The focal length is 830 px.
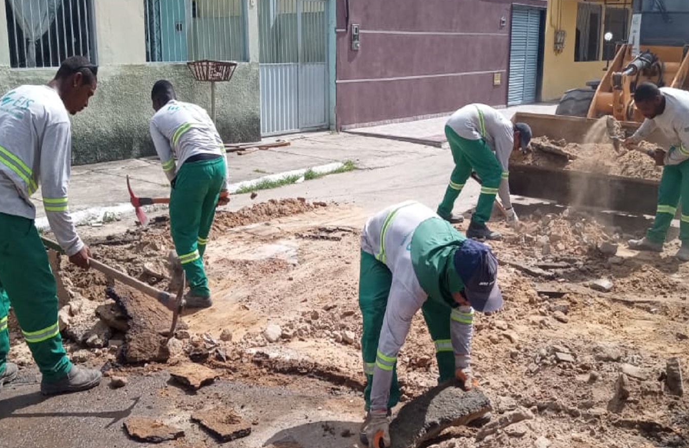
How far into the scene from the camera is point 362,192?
10.6m

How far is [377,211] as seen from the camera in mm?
9419

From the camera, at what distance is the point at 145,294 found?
5451 mm

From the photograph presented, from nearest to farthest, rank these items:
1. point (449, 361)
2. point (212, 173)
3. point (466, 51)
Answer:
point (449, 361), point (212, 173), point (466, 51)

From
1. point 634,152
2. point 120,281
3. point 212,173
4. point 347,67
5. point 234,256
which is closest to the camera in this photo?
point 120,281

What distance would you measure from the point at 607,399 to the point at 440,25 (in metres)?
15.1

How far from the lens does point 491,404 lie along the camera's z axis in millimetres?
4255

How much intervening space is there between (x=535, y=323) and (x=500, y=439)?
208cm

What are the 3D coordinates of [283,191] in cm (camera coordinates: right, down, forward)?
(-80, -42, 1085)

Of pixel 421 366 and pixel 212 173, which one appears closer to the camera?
pixel 421 366

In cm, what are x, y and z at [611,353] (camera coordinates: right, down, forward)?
(166, 80, 514)

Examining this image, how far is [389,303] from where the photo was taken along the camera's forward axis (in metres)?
3.65

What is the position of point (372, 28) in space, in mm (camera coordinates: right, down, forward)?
(558, -3914, 16780)

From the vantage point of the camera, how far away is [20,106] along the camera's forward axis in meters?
4.43

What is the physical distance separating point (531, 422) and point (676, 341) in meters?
1.99

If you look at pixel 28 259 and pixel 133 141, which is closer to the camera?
pixel 28 259

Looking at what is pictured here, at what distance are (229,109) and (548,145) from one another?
6432 mm

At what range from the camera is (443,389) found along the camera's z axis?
4.05 m

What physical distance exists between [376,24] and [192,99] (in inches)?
205

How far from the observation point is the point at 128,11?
39.6 ft

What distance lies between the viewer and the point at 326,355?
5.24 meters

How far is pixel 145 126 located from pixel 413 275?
9.66m

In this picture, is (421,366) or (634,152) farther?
(634,152)
